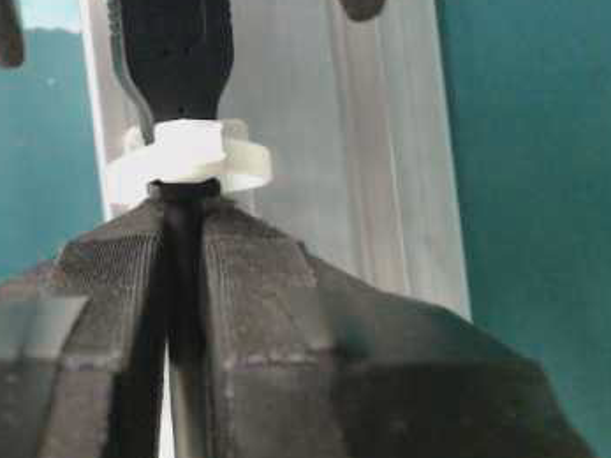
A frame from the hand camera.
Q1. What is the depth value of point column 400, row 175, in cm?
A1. 20.0 cm.

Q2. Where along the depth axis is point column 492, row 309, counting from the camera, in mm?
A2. 227 mm.

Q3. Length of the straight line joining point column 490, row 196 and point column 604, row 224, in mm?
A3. 24 mm.

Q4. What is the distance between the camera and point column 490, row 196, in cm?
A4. 22.5 cm.

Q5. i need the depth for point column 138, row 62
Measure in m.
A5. 0.152 m.

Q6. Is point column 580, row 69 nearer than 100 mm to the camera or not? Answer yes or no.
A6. No.

